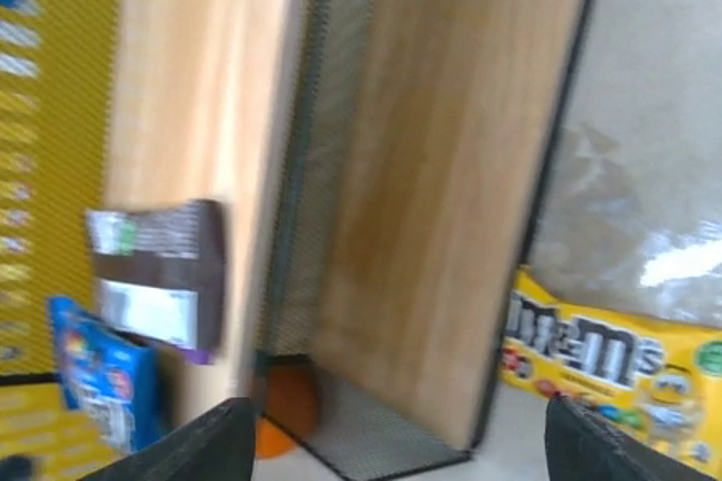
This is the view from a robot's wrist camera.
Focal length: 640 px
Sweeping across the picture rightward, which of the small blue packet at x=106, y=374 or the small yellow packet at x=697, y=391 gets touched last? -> the small yellow packet
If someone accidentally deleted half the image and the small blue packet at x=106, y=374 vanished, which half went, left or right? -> left
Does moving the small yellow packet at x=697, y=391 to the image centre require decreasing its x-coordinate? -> yes
